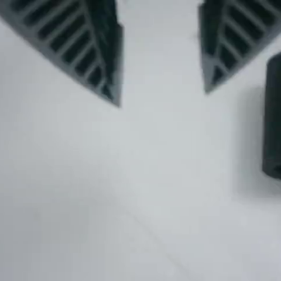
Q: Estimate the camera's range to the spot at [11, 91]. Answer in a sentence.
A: The camera is 0.170 m from the spot at [11, 91].
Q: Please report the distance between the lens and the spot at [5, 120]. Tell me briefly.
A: Somewhere near 0.176 m.
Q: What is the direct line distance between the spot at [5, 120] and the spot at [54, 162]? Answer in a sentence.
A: I'd say 0.042 m.
